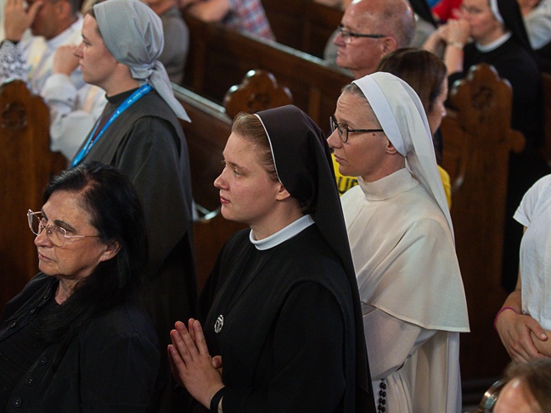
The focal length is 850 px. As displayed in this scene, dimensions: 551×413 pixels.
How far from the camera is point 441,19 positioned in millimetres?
6311

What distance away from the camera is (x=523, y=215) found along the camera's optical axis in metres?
2.93

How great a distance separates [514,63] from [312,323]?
3.30 meters

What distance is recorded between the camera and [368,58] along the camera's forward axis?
400cm

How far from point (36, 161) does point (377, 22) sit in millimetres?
1909

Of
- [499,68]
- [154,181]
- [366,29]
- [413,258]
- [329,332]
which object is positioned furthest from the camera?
[499,68]

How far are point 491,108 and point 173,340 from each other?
2545 mm

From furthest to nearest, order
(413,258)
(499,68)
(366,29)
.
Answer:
(499,68)
(366,29)
(413,258)

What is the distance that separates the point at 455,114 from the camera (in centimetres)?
454

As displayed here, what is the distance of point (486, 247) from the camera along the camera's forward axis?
14.8 feet

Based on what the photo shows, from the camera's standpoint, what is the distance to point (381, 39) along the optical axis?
400cm

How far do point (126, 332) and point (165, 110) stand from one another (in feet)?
4.58

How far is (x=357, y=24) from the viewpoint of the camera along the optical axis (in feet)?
13.2

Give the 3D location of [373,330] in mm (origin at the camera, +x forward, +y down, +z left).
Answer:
(2677, 390, -310)

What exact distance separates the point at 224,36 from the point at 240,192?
4.25m

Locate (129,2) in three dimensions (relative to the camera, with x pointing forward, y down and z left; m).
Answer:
(3.47, -0.84, 0.60)

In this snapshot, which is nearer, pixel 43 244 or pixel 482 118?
pixel 43 244

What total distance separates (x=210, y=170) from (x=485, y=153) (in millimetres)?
1563

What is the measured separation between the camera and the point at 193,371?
7.86 ft

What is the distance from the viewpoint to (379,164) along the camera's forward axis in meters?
2.78

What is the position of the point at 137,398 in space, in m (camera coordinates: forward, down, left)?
(2.25, 0.51, 0.37)

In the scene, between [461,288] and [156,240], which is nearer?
[461,288]
